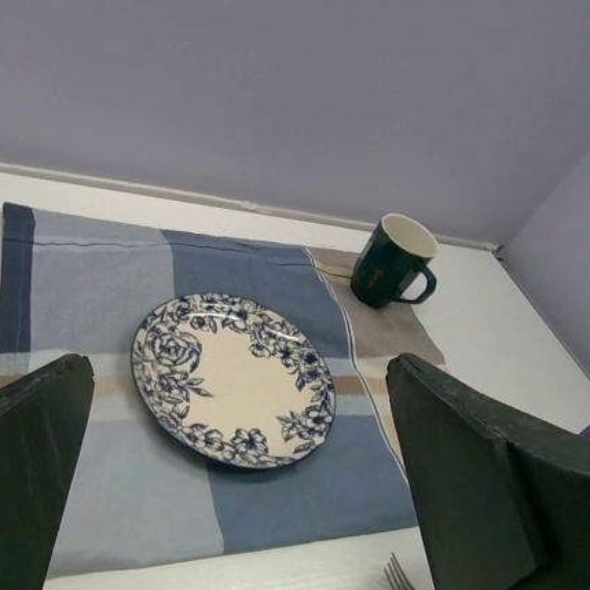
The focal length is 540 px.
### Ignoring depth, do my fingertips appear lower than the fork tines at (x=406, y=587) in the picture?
No.

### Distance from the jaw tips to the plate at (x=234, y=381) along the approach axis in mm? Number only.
201

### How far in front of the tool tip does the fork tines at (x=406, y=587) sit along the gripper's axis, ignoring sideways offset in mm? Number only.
16

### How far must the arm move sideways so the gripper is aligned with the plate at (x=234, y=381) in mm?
left by 20

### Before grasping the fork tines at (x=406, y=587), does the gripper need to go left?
No.

